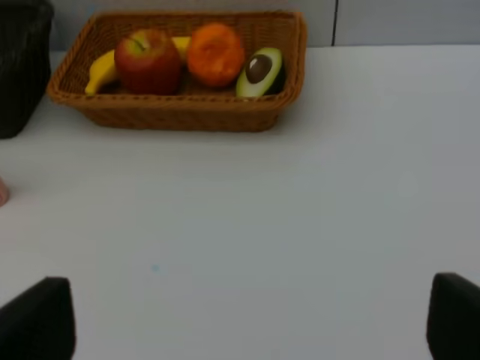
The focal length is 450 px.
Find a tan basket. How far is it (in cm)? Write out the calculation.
Pixel: (179, 112)
Endpoints: (55, 71), (304, 71)
Apparent span = 304 - 55 = 249 px
Real span ≈ 29.4 cm
Depth = focal length · real span / apparent span = 450 · 29.4 / 249 = 53.1 cm
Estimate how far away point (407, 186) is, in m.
0.479
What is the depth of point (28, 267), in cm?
45.0
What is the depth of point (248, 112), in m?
0.491
